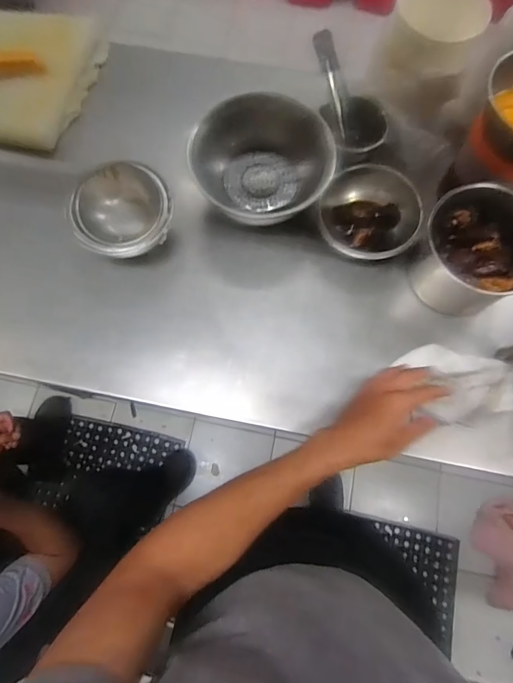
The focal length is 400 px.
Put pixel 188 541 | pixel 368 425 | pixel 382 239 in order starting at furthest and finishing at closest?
pixel 382 239 > pixel 368 425 > pixel 188 541

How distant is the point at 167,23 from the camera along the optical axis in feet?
6.928

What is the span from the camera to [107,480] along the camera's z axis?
1.362 meters

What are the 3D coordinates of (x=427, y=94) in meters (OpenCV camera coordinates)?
(0.280, -0.404, 0.647)

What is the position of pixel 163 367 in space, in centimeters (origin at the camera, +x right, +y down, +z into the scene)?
(-14.5, 4.0, 61.9)

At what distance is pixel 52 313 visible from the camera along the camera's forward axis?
686mm

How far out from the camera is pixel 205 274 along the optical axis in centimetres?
67.4

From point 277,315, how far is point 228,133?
30.9 cm

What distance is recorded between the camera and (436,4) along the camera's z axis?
1.893 feet

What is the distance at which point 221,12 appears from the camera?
6.708 feet

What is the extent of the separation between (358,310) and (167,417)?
39.79 inches

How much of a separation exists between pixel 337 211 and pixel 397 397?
355mm

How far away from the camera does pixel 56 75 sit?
75.6 cm

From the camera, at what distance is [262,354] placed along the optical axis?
631 mm

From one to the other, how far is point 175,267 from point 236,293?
0.395 ft

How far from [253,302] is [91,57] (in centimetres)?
62.1

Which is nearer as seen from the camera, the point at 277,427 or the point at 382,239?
the point at 277,427

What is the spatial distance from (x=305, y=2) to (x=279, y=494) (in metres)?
2.408

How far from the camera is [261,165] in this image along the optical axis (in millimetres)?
703

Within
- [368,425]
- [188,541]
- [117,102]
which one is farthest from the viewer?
[117,102]

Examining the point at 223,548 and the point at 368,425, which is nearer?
the point at 223,548

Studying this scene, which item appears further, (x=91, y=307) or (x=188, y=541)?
(x=91, y=307)

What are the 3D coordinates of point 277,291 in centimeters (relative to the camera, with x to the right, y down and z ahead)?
(3.6, -8.3, 65.7)
